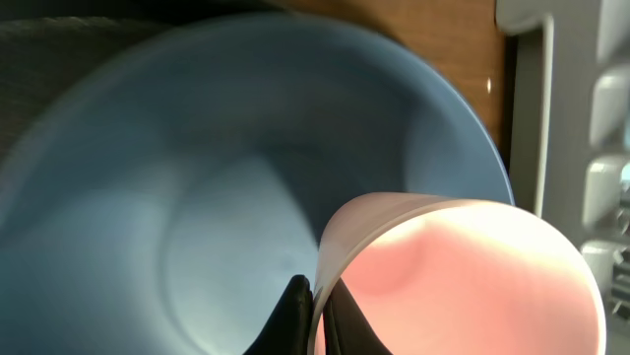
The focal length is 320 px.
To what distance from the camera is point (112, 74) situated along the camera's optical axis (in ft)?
0.30

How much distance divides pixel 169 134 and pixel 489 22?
0.649ft

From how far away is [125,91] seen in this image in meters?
0.10

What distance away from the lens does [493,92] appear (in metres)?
0.20

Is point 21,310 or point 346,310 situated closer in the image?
point 346,310

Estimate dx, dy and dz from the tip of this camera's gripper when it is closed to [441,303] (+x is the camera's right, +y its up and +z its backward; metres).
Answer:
(0.053, -0.019, -0.038)

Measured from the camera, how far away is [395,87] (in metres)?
0.14

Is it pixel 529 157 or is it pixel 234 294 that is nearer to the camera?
pixel 234 294

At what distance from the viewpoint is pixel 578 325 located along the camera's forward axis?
9.8 cm

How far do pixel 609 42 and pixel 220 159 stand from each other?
0.615 ft

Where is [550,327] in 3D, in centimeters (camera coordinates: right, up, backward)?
(7.5, -4.8, -10.1)

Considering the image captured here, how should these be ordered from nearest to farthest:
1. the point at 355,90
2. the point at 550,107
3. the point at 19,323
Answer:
the point at 19,323, the point at 355,90, the point at 550,107

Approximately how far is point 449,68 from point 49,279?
0.703ft

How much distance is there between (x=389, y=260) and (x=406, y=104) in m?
0.07

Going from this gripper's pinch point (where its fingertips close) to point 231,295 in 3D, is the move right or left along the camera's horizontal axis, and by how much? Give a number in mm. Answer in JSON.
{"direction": "left", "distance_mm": 41}

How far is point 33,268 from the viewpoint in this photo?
101 millimetres

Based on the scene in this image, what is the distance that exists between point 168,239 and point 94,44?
3.42 inches

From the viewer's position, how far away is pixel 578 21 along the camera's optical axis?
156 millimetres

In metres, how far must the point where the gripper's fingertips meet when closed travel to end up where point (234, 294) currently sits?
0.08

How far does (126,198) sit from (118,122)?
0.116 ft

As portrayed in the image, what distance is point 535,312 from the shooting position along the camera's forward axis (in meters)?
0.10

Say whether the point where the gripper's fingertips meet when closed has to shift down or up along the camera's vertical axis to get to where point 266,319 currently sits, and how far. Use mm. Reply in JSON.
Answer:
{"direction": "down", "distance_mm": 38}

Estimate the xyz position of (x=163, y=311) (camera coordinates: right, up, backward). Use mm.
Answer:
(-70, -60, -144)

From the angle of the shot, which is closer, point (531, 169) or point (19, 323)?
point (19, 323)

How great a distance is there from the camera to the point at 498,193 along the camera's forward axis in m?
0.15

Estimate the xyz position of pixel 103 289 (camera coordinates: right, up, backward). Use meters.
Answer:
(-0.085, -0.044, -0.126)

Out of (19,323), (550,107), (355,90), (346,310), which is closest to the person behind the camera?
(346,310)
